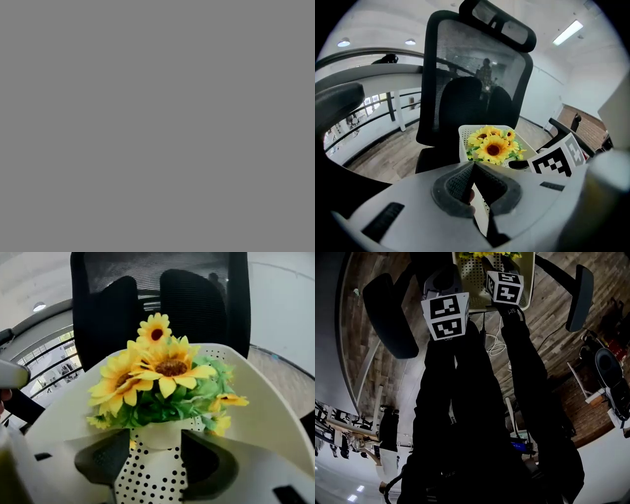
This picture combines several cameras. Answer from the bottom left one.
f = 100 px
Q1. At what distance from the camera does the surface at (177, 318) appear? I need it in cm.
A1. 17.9 centimetres.

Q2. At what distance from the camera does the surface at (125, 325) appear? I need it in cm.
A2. 20.1 centimetres.

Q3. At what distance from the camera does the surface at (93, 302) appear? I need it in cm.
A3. 17.8 centimetres.

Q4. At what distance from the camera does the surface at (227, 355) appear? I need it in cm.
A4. 15.2 centimetres.

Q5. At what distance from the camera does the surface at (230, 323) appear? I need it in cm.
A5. 15.5 centimetres.

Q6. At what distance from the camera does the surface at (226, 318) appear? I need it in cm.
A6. 15.3 centimetres.

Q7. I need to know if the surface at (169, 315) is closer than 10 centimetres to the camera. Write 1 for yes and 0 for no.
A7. 0

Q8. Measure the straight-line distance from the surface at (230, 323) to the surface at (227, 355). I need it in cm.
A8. 7.3 centimetres.

